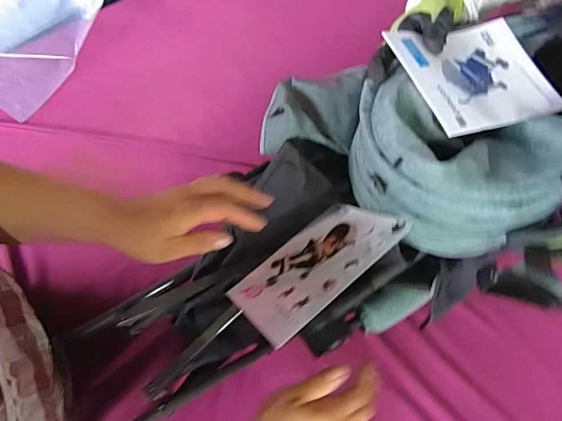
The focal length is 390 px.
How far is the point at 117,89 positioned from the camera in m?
0.724

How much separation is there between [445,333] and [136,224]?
53.7cm

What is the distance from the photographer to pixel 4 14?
2.337 ft

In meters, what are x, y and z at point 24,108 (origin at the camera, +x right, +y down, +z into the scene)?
(-0.469, -0.186, 0.679)

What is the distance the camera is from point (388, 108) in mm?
442

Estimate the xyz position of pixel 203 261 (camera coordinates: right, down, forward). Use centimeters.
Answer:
(-11.2, 7.4, 55.6)

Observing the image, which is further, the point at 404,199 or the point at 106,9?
the point at 106,9

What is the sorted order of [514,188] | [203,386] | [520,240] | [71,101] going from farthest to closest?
[71,101], [203,386], [520,240], [514,188]

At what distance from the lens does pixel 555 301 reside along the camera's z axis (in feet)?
1.424

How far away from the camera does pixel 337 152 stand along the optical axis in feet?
1.831

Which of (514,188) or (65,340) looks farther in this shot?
(65,340)

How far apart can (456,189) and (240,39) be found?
0.578 meters

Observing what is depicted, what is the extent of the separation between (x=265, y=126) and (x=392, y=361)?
42.4 cm

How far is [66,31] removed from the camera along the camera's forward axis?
0.729 meters

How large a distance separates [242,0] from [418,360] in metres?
0.767

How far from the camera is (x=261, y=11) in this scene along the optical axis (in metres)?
0.825

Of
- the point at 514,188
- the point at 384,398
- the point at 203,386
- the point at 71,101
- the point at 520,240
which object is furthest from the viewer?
the point at 71,101

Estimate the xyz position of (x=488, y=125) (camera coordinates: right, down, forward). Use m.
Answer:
(0.227, -0.094, 0.454)

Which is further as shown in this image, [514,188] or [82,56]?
[82,56]

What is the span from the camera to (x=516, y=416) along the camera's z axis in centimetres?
60.0

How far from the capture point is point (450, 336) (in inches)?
26.02

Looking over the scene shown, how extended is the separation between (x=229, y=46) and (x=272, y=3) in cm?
14.0

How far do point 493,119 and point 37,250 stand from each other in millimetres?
656
